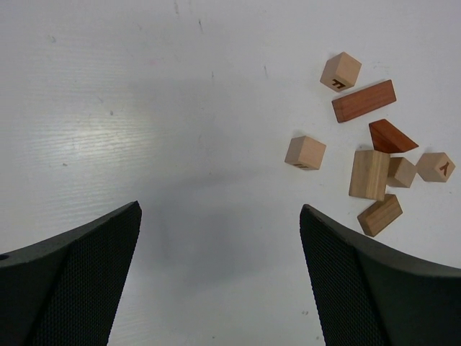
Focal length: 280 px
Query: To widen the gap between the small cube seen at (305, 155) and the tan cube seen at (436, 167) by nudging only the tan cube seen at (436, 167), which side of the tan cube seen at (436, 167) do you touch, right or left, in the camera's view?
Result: left
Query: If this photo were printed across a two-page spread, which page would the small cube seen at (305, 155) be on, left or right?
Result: right
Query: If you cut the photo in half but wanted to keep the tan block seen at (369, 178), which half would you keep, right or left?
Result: right
